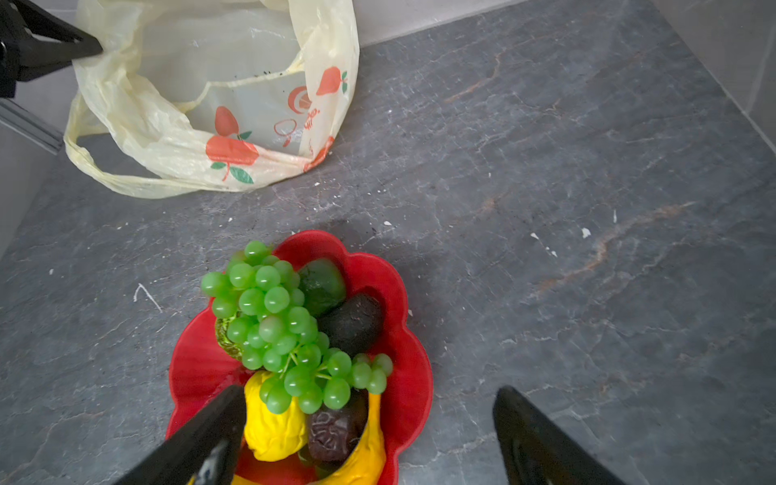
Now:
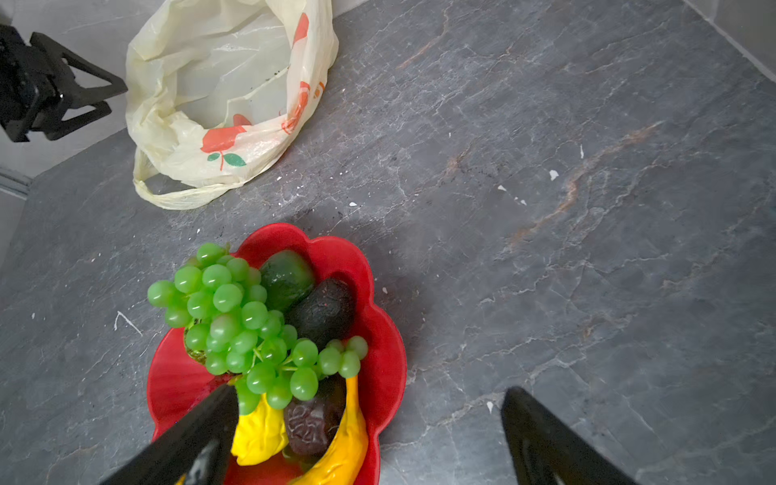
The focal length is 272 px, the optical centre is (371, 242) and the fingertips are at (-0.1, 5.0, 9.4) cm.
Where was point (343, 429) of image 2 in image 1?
[365, 443]
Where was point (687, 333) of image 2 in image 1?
[697, 408]
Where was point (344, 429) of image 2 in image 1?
[365, 443]
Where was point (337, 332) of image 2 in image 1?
[364, 346]
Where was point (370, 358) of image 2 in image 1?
[394, 377]
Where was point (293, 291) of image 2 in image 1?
[328, 300]
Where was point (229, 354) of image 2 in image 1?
[267, 352]
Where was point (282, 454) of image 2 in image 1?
[297, 455]
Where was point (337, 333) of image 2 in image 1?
[363, 347]
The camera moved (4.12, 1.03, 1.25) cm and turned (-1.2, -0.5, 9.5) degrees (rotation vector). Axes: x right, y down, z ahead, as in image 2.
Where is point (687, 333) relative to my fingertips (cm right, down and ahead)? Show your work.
Same point in image 1: (697, 408)
Lens distortion: small
Without the rotation = (697, 408) rotated by (1.2, 0.5, -9.5) degrees = (722, 346)
Shift in x = 722 − 687 = 35 px
Pixels from centre = 722 − 371 = 351 px
Depth = (focal length × move right − pixels from centre × move ahead) ÷ shift = (272 × 4.12 − 351 × 1.25) ÷ 35 = (1120.64 − 438.75) ÷ 35 = 681.89 ÷ 35 = 19.5 cm
Right of the camera ≈ 22.7 cm
Down from the camera ≈ 6.1 cm
Offset = (right, down, depth) − fingertips = (22.7, 6.1, 19.5) − (-0.1, 5.0, 9.4) = (22.8, 1.1, 10.1) cm
Between the fingers? no
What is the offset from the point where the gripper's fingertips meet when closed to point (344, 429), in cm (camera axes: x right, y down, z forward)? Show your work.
Same point in image 1: (365, 443)
Lens distortion: small
Without the rotation = (365, 443) rotated by (1.2, 0.5, -9.5) degrees = (400, 432)
Shift in x = 400 − 344 = 56 px
Pixels from centre = 400 − 371 = 29 px
Depth = (focal length × move right − pixels from centre × move ahead) ÷ shift = (272 × 4.12 − 29 × 1.25) ÷ 56 = (1120.64 − 36.25) ÷ 56 = 1084.39 ÷ 56 = 19.4 cm
Right of the camera ≈ -1.9 cm
Down from the camera ≈ 12.6 cm
Offset = (right, down, depth) − fingertips = (-1.9, 12.6, 19.4) − (-0.1, 5.0, 9.4) = (-1.8, 7.6, 10.0) cm
Between the fingers? no
